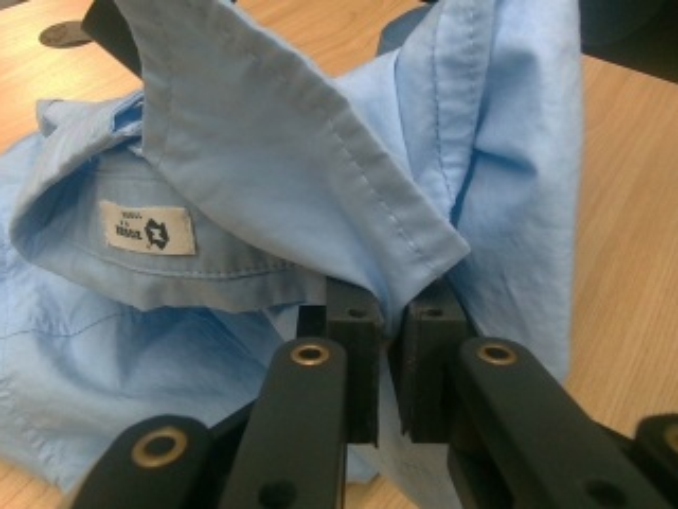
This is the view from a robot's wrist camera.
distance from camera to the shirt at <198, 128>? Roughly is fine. 88 millimetres.
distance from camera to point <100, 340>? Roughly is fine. 165 millimetres.
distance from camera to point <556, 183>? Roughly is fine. 84 millimetres.
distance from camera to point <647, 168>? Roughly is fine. 294 millimetres.
